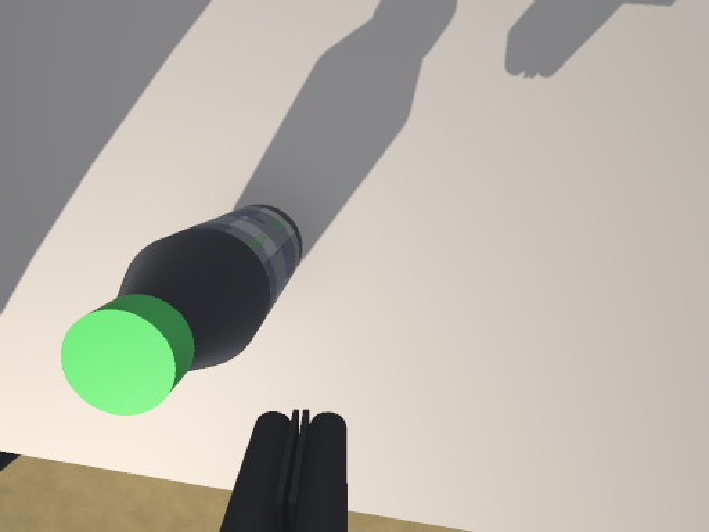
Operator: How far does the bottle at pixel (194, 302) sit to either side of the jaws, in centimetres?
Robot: left 3.4 cm
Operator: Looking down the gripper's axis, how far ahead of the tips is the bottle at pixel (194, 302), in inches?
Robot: 1.0 in
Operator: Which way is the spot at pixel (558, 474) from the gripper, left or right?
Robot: right
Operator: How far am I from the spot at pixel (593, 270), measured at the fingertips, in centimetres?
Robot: 23.0 cm
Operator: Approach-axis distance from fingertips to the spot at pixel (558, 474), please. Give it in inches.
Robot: 6.1 in
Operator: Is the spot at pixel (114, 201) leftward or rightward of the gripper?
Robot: left
